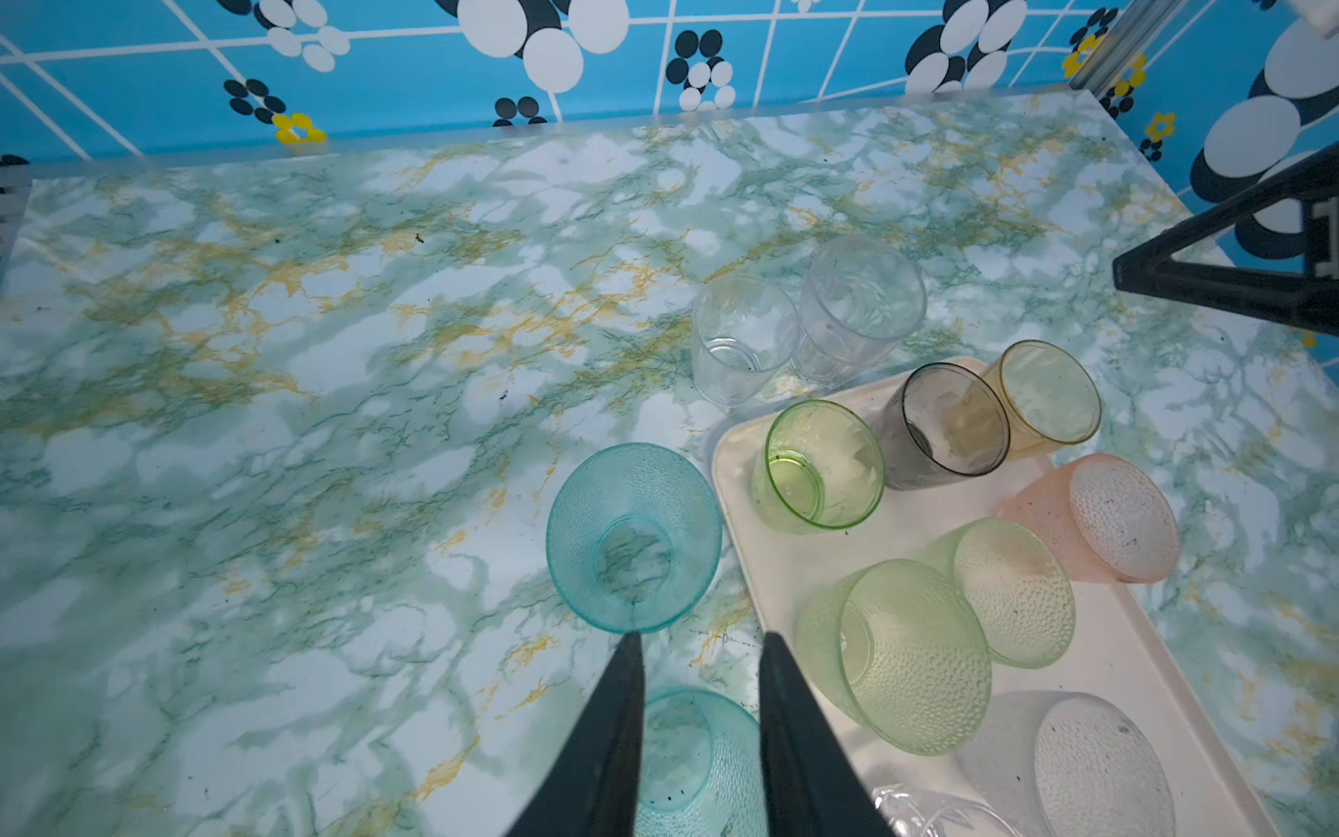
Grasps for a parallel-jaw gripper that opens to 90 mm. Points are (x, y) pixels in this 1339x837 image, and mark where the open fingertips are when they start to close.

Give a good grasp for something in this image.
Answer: [[746, 443], [824, 550]]

